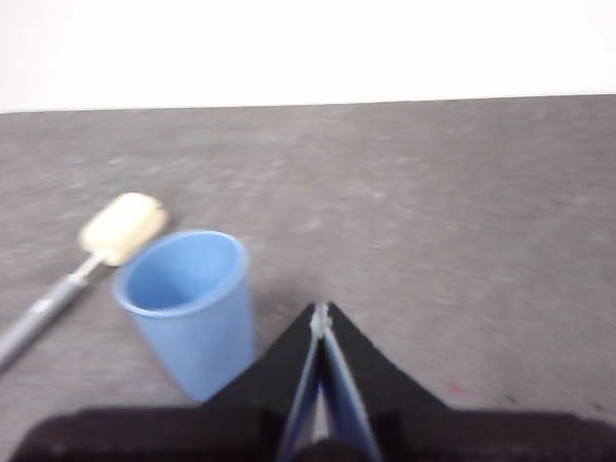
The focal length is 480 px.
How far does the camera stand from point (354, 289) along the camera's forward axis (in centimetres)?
42.6

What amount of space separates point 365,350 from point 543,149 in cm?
55.8

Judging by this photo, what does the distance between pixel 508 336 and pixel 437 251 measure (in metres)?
0.112

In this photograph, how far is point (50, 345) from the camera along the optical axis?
1.399 ft

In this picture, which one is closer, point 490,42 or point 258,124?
point 490,42

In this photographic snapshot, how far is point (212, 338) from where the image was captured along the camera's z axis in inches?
12.32

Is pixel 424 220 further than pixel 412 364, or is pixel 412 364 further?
pixel 424 220

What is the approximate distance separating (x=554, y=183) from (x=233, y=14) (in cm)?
51.8

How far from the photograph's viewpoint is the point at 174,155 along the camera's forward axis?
702mm

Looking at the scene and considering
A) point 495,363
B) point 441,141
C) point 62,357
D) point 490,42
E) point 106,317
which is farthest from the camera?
point 490,42

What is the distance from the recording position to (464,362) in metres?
0.350

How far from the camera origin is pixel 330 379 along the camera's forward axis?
0.355 feet

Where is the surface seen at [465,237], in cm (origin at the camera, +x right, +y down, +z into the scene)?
(15.2, 0.7, 46.1)

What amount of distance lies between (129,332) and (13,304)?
0.142m

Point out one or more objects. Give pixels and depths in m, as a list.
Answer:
- cup brush (72,276): 0.473 m

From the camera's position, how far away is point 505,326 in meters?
0.369

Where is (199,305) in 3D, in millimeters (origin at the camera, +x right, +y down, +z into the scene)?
(-65, 45, 294)

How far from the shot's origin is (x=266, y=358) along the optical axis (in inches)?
3.84
